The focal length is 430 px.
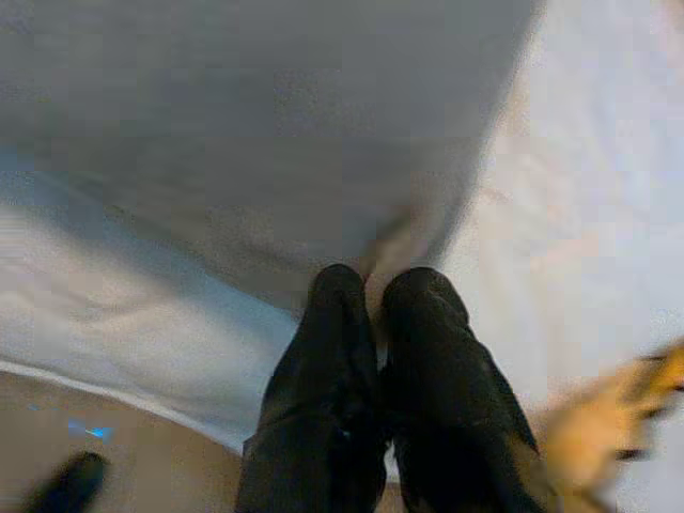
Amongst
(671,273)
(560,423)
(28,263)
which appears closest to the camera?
(28,263)

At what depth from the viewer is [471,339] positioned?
0.237 ft

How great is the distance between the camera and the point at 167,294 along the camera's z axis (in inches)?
7.26

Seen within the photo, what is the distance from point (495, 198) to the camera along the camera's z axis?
0.235 m

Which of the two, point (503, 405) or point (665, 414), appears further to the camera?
point (665, 414)

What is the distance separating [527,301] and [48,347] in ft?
0.789

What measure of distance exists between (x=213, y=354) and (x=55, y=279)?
0.076 metres

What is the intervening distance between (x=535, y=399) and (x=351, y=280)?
0.612 feet

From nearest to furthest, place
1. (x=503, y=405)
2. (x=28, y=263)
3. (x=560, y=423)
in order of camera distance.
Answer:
1. (x=503, y=405)
2. (x=28, y=263)
3. (x=560, y=423)

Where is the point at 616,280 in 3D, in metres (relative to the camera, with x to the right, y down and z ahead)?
(0.162, 0.017, 0.254)

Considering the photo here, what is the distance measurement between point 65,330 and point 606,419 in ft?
0.892

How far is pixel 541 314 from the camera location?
9.19 inches

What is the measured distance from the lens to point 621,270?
25.6cm

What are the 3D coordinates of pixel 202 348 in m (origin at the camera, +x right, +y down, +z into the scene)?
(-0.062, 0.043, 0.192)

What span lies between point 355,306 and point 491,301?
159mm

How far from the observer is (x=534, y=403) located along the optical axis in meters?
0.228

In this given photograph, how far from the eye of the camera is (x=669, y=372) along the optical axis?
0.234 m

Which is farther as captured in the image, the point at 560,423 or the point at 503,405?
the point at 560,423

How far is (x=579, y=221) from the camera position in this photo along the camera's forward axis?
25.4 centimetres

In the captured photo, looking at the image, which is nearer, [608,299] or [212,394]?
[212,394]

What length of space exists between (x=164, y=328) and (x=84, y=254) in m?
0.044

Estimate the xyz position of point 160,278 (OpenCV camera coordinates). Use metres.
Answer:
(-0.076, 0.011, 0.182)

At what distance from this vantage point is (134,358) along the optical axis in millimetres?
198
